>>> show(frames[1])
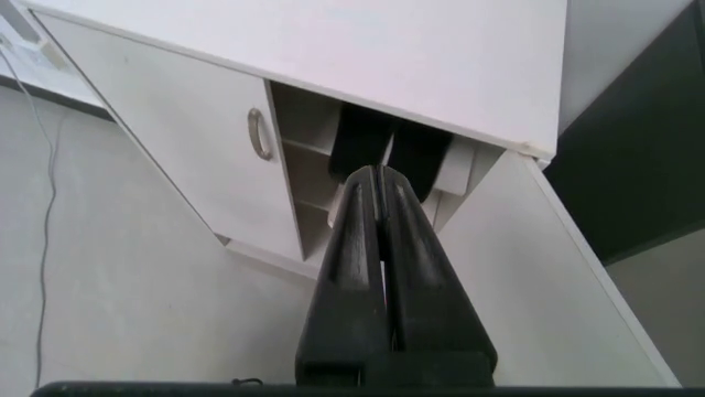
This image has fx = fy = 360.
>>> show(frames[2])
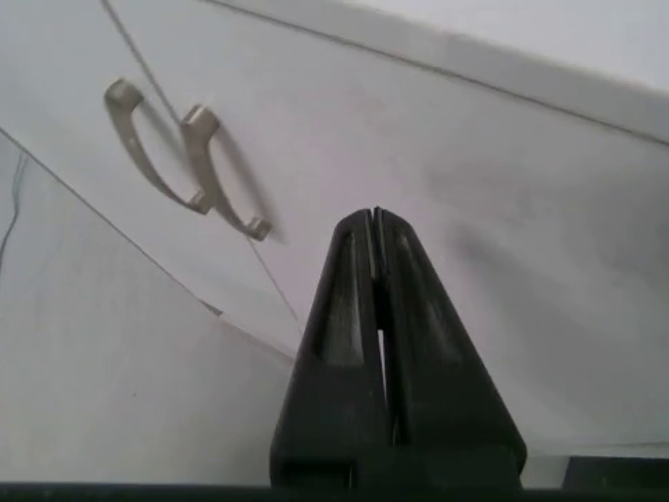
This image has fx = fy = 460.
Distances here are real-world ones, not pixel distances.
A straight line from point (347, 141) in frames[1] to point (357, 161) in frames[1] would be 40 millimetres long.
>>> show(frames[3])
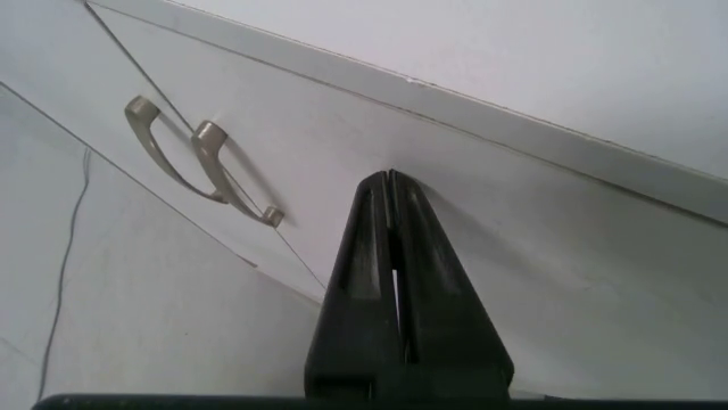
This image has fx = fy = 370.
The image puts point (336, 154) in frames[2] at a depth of 189 millimetres.
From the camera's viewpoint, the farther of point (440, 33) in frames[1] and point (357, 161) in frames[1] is point (357, 161) in frames[1].
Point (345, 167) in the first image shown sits 590 millimetres from the camera.
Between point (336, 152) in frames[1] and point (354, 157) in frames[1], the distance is 31 millimetres.
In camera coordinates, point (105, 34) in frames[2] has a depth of 199 millimetres.
